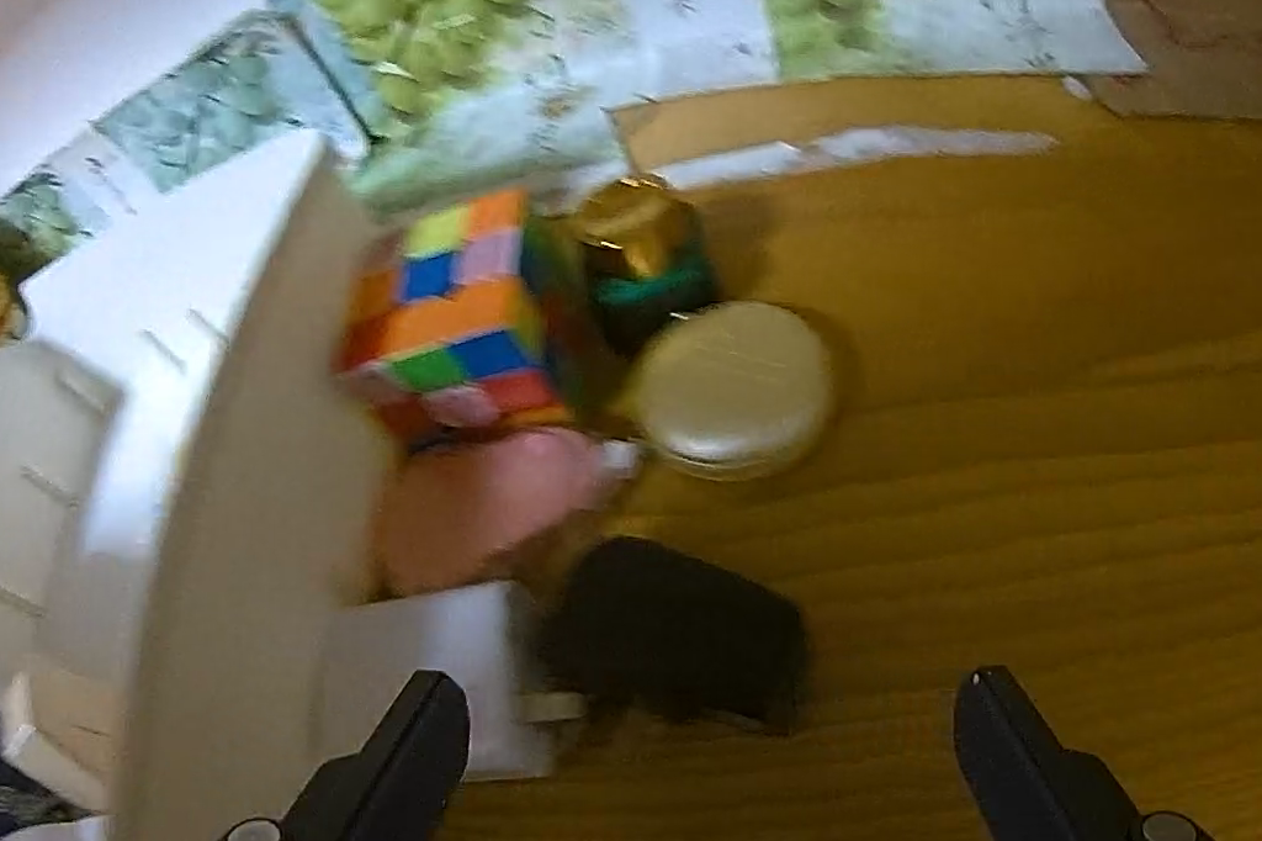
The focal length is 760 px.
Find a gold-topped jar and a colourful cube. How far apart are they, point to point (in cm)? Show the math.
Gold-topped jar: pixel (642, 254), depth ~ 20.8 cm
Colourful cube: pixel (457, 322), depth ~ 18.3 cm
Gap in the image plane ~ 5.1 cm
Depth gap = 20.8 - 18.3 = 2.5 cm
Total distance = sqrt(gap in the image plane**2 + depth gap**2) = sqrt(5.1**2 + 2.5**2) = 5.7 cm
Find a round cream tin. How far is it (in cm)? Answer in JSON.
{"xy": [735, 390], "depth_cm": 19.9}
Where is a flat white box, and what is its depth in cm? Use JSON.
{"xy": [489, 644], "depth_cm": 16.9}
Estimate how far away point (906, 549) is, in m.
0.18
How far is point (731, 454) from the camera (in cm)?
19.3
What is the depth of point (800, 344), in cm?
20.2
